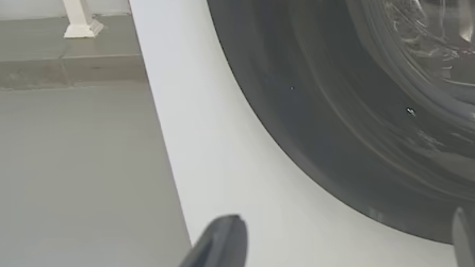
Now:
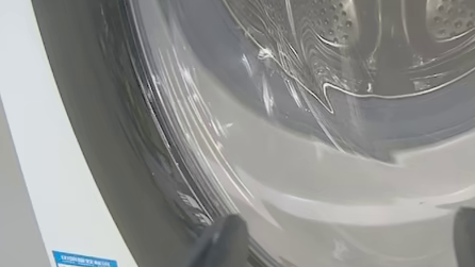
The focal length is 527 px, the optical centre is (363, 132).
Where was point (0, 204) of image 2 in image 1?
out of view
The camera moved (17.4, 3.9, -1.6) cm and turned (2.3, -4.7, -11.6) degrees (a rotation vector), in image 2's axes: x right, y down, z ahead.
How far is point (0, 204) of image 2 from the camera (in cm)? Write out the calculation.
Match in image 1: out of view, so can't triangulate
Estimated depth ≈ 74.7 cm
